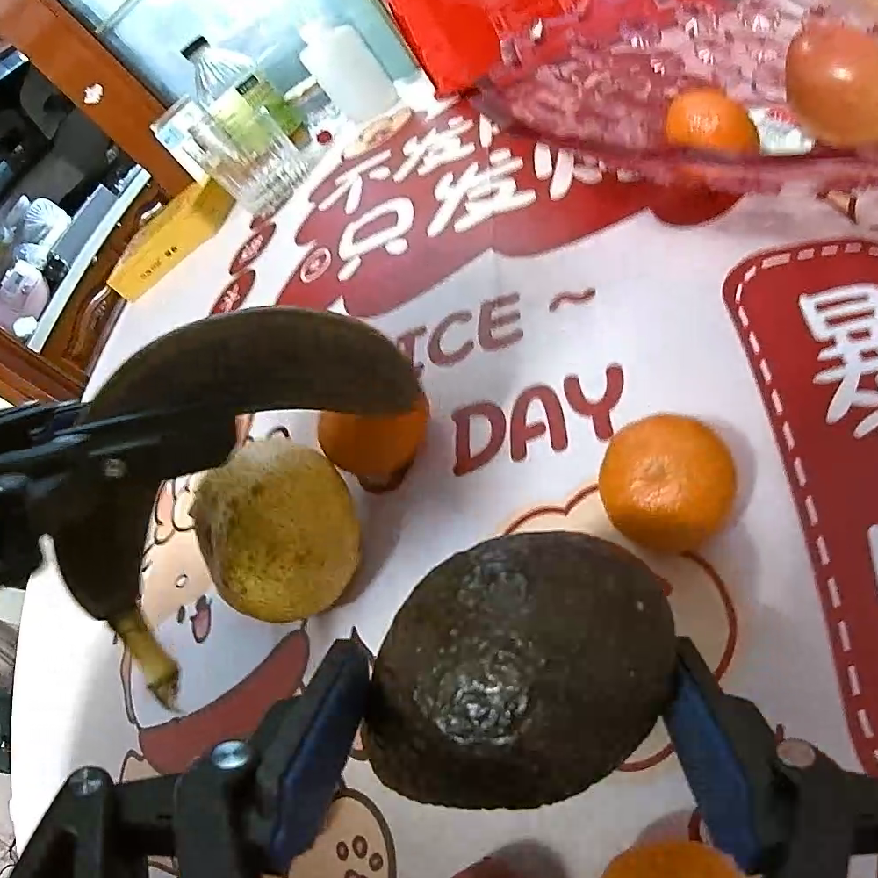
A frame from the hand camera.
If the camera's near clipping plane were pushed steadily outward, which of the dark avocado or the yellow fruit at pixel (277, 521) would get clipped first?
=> the dark avocado
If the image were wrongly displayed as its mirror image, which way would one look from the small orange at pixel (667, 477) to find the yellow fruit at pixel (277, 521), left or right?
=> right
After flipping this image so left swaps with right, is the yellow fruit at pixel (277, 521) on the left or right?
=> right
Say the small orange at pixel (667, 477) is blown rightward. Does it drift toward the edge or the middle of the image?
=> the edge
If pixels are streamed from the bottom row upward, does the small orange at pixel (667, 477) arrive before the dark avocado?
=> no
